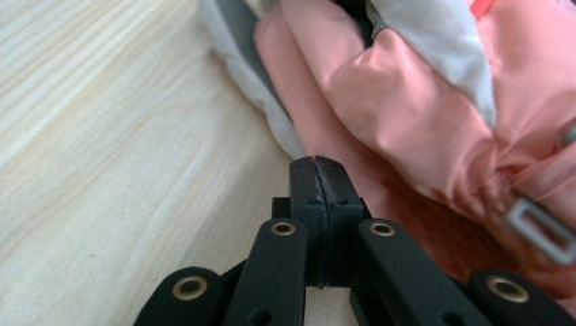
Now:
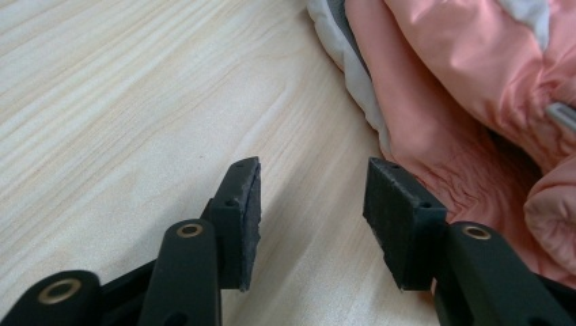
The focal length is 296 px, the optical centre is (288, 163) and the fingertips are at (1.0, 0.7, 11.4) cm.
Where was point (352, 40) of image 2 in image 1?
[269, 83]
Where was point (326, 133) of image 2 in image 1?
[254, 197]
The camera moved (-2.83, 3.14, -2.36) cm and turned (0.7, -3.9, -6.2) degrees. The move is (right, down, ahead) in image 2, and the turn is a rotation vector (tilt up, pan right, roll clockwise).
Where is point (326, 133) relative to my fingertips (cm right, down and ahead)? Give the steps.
Same point in image 1: (254, 197)
Lens distortion: small
Without the rotation = (254, 197) rotated by (-0.7, 3.9, 6.2) degrees = (271, 198)
Shift in y = 198 - 133 = 65 px
Pixels from centre = 198 - 163 = 35 px
Depth = (focal length * move down - pixels from centre * move ahead) / shift = (296 * 3.14 - 35 * (-2.36)) / 65 = (929.44 - (-82.6)) / 65 = 1012.04 / 65 = 15.6 cm
Right of the camera = (x - centre x) * depth / focal length = (326 - 288) * 15.6 / 296 = 2.0 cm
Down from the camera = (y - centre y) * depth / focal length = (133 - 163) * 15.6 / 296 = -1.6 cm
Offset = (right, down, depth) - fingertips = (2.0, -1.6, 15.6) - (1.0, 0.7, 11.4) = (1.0, -2.3, 4.2) cm
Would the fingertips close on that exact spot? no
